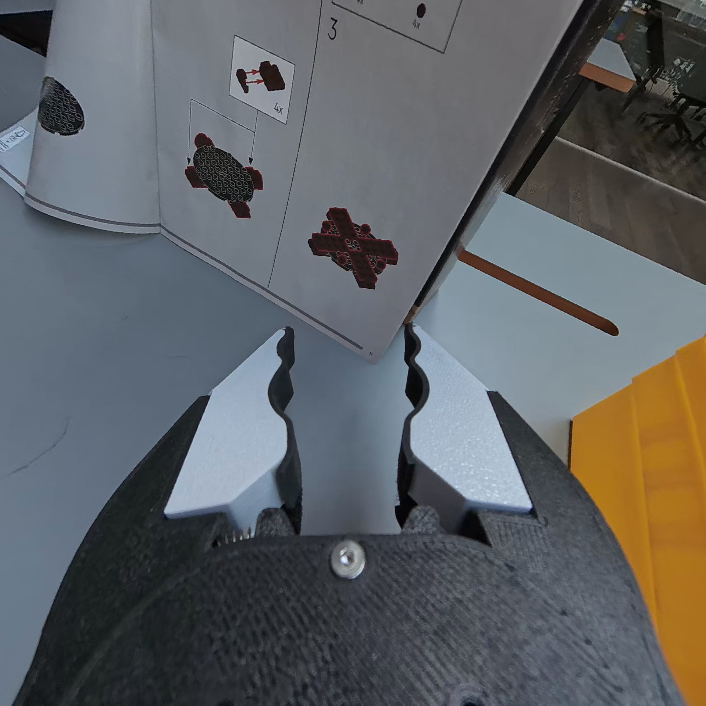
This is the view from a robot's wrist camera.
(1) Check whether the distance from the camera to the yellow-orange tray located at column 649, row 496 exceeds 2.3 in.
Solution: Yep
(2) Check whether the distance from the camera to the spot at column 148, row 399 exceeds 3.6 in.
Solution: Yep
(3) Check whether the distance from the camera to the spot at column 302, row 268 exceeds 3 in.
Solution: Yep
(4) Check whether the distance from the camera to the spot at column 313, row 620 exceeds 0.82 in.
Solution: Yep
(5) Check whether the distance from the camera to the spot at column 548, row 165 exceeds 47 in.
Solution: Yep
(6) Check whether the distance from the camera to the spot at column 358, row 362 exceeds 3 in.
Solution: Yep
